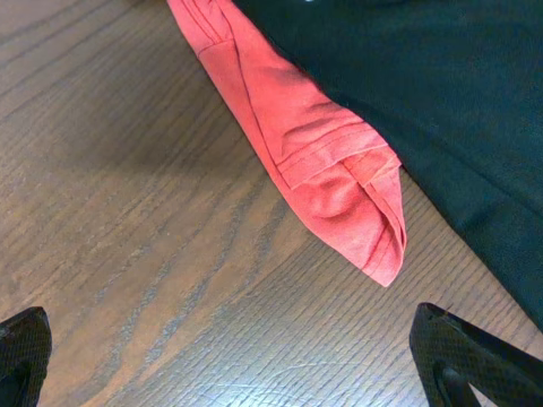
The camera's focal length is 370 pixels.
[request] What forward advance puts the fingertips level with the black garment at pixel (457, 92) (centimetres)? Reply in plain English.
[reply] Moving straight along its axis, the tool tip reaches the level of the black garment at pixel (457, 92) after 16.2 cm.
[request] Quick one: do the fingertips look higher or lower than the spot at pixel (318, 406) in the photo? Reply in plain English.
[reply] In the photo, the fingertips appear higher than the spot at pixel (318, 406).
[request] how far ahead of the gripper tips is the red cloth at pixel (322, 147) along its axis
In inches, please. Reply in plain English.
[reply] Depth-wise, along the approach, the red cloth at pixel (322, 147) lies in front of the fingers by 5.4 in.
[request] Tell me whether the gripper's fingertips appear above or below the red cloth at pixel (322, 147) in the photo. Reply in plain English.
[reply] The gripper's fingertips appear below the red cloth at pixel (322, 147) in the photo.
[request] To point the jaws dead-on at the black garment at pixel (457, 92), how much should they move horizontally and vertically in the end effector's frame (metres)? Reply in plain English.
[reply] Aligning the claw with the black garment at pixel (457, 92) in gripper coordinates takes 0.141 m right and 0.040 m up.
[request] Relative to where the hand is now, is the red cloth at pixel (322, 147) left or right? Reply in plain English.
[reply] The side of the gripper that the red cloth at pixel (322, 147) is on is the right.
